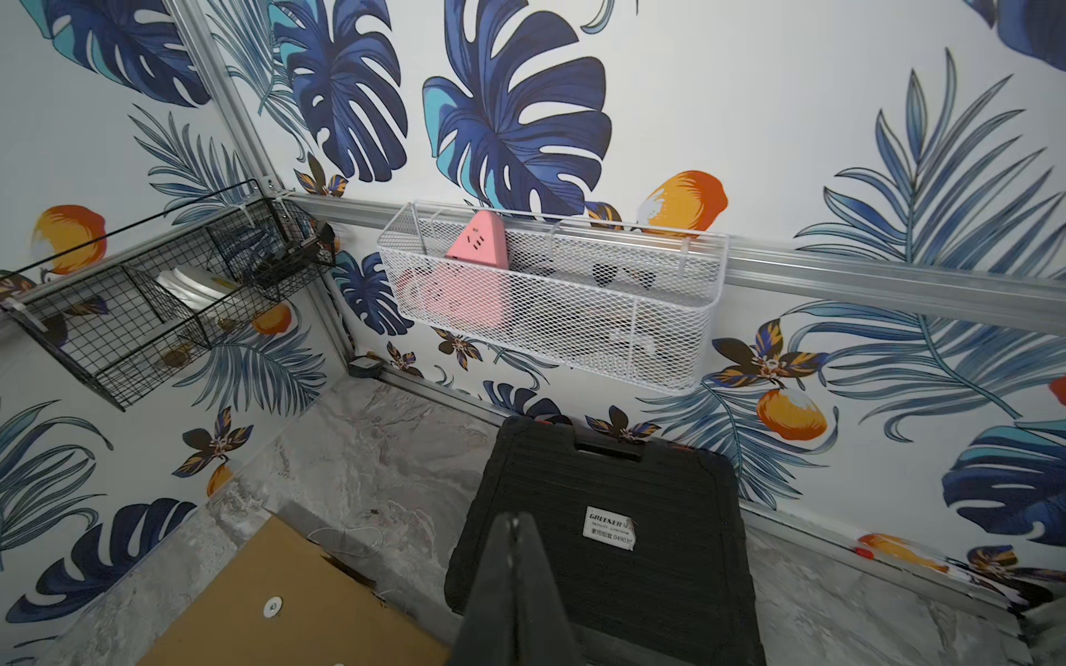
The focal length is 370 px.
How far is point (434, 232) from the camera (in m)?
0.523
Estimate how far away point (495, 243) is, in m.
0.448
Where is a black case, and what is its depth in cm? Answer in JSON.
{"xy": [668, 595], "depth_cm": 44.5}
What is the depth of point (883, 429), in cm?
44.3
